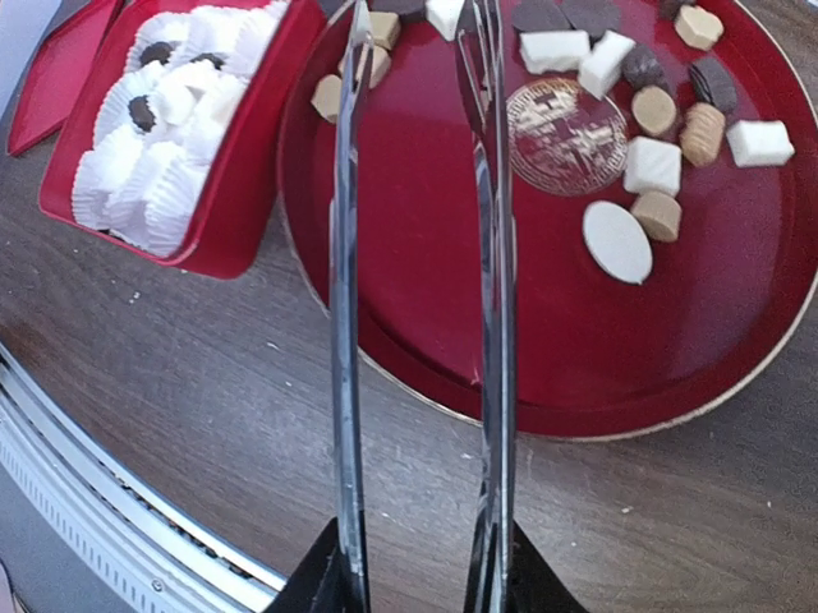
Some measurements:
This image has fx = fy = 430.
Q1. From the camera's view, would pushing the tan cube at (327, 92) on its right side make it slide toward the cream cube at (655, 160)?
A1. No

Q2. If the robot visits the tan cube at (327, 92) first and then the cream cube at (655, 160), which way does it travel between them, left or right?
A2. Right

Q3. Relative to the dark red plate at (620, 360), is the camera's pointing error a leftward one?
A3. Yes

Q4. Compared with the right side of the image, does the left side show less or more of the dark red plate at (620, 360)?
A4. Less

